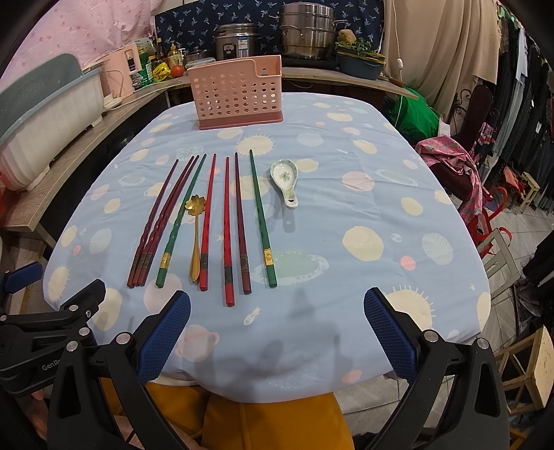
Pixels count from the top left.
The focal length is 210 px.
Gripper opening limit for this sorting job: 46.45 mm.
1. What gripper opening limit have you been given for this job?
The gripper opening limit is 46.45 mm.
2. Does pixel (x=418, y=273) or the basket at (x=239, y=91) sit farther from the camera? Tell me briefly.
The basket at (x=239, y=91), it's more distant.
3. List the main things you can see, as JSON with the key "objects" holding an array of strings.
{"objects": ["table with spotted cover", "red and dark red sticks", "green sticks", "gold-coloured slotted spoon", "white slotted spoon", "pink plastic basket", "metal pots", "grey and white plastic tub", "hanging clothes", "black gripper fingers"]}
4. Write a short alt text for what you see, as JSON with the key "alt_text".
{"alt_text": "Chopsticks, two spoons and a pink basket on a table with a spotted light blue cover, with black gripper fingers in the foreground."}
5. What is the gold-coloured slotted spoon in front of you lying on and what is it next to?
It is lying on the spotted table cover, between a green stick and a red stick.
